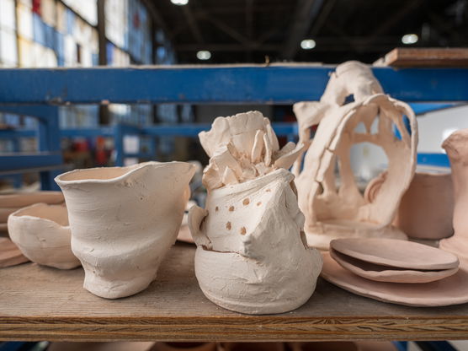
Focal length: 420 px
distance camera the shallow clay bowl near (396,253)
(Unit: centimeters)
Roughly 51.0 cm.
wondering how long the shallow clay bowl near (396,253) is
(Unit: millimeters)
Best guess, 155 mm.
